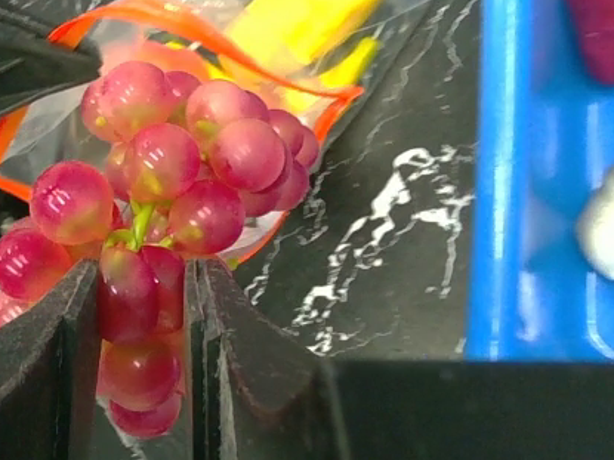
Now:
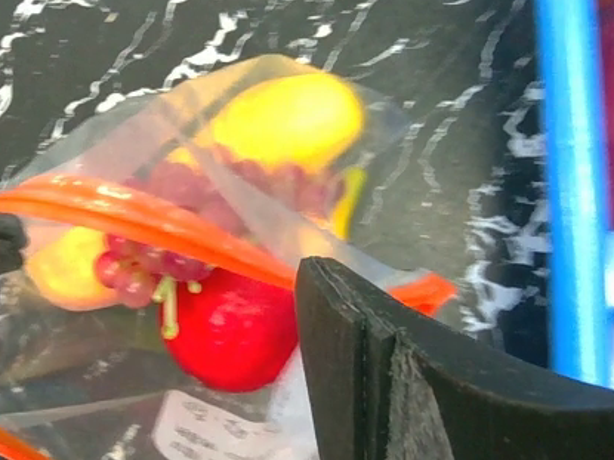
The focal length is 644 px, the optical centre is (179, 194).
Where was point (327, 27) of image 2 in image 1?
out of view
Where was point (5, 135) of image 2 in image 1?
hidden
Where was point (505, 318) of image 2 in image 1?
hidden
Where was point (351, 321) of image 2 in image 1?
on the gripper
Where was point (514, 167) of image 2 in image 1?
hidden
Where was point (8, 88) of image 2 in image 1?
hidden
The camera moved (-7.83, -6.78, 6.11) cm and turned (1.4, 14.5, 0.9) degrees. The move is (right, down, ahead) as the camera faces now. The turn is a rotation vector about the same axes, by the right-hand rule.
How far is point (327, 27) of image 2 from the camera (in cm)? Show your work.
Same point in image 1: out of view, so can't triangulate
Depth ≈ 39.1 cm
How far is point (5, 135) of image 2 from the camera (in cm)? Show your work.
Same point in image 1: hidden, so can't triangulate
Depth ≈ 46.2 cm
